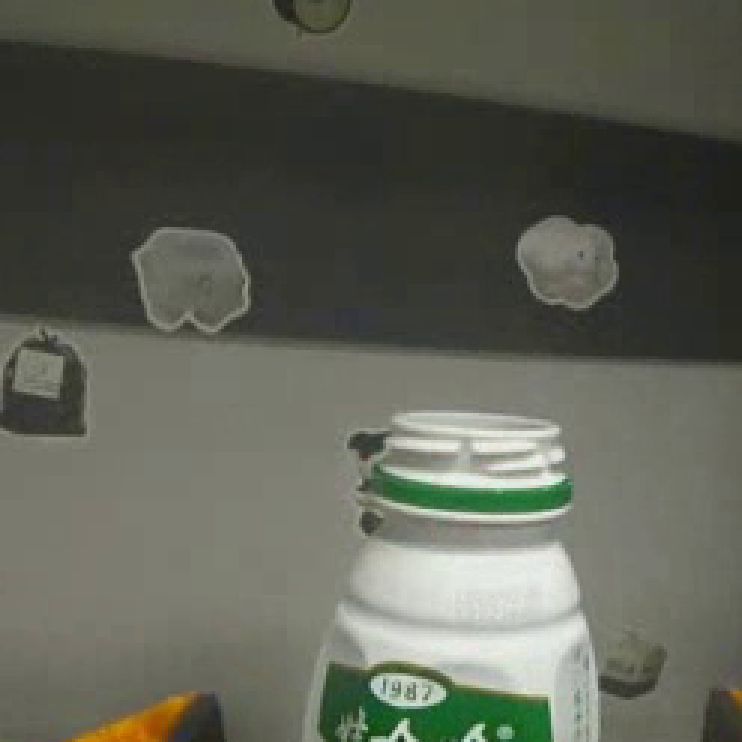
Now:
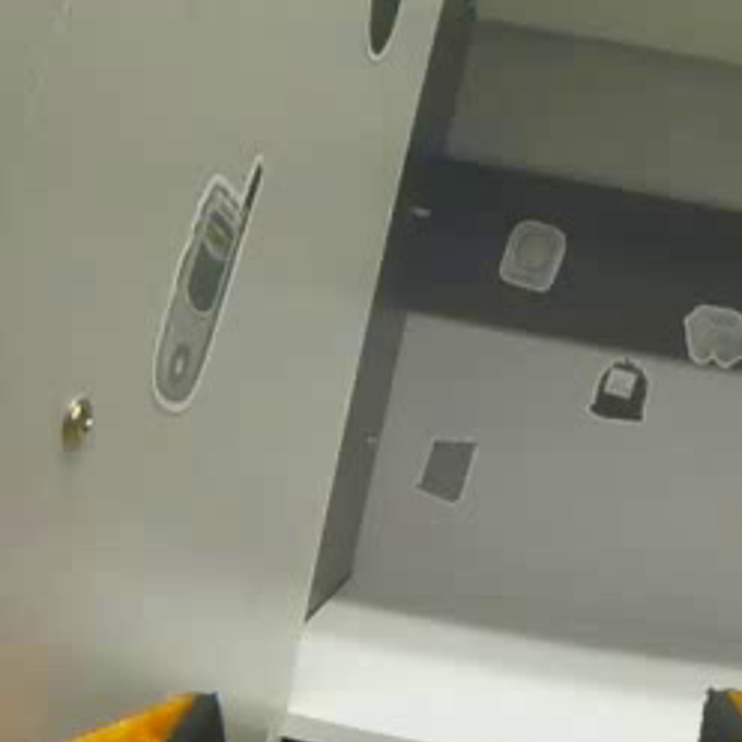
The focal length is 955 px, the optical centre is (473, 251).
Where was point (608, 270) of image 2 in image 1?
[11, 183]
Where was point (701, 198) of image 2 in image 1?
[152, 48]
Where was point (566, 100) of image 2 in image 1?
out of view
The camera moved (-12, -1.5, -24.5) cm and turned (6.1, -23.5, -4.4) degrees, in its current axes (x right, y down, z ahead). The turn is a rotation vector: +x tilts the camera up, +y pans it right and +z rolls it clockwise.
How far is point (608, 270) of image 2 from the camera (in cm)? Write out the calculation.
Match in image 1: (11, 183)
Lens distortion: too large to triangulate
Depth by eye ≈ 62.2 cm
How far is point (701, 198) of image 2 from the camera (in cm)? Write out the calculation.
Match in image 1: (152, 48)
Lens distortion: too large to triangulate
Depth by eye ≈ 62.6 cm
